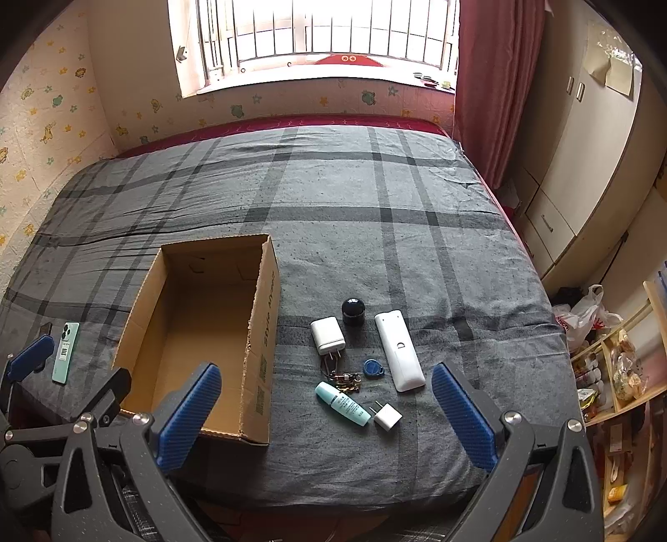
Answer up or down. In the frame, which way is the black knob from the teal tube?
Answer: Up
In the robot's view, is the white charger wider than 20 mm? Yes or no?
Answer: Yes
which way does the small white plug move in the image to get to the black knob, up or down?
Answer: Up
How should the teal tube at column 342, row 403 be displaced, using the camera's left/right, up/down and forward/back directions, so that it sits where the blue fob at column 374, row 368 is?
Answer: 50 mm to the right; 37 mm up; 44 mm forward
